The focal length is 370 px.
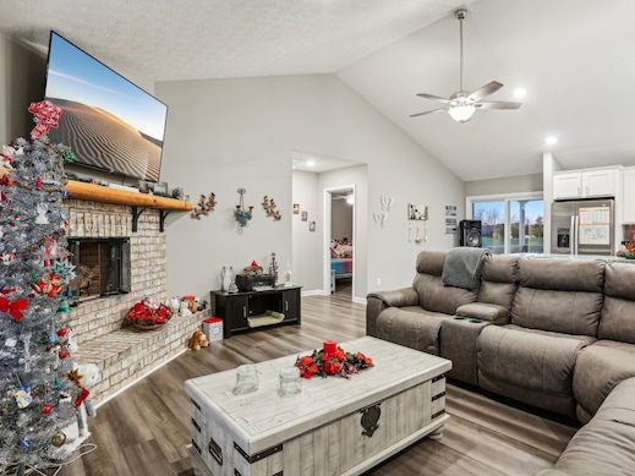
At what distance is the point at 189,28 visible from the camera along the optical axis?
3.20m

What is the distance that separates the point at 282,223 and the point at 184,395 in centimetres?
289

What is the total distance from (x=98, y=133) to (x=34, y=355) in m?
1.94

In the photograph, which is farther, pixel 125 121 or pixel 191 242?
pixel 191 242

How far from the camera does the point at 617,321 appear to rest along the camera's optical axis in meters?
2.48

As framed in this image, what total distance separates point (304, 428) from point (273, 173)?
13.5 feet

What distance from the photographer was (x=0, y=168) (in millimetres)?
2107

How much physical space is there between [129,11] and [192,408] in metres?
2.77

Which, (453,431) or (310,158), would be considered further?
(310,158)

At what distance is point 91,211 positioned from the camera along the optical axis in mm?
3299

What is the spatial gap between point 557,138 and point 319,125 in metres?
3.88

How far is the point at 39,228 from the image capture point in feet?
6.25

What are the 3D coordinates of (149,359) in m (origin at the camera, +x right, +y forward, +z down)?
(-1.48, 3.38, 1.08)

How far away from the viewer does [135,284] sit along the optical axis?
384 centimetres

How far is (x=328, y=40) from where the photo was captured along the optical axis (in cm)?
421

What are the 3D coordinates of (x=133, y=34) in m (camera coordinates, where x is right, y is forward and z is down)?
(-1.51, 3.15, -1.68)

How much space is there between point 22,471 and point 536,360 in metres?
2.97

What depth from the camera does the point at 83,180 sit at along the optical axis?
117 inches

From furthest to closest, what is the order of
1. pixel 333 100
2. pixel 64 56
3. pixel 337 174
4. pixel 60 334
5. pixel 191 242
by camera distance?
pixel 337 174 > pixel 333 100 > pixel 191 242 > pixel 64 56 > pixel 60 334

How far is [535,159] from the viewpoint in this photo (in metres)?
6.44

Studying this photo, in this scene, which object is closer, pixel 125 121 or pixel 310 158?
pixel 125 121

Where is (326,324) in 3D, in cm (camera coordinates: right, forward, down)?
(13, 498, 118)

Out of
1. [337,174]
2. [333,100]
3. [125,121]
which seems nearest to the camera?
[125,121]
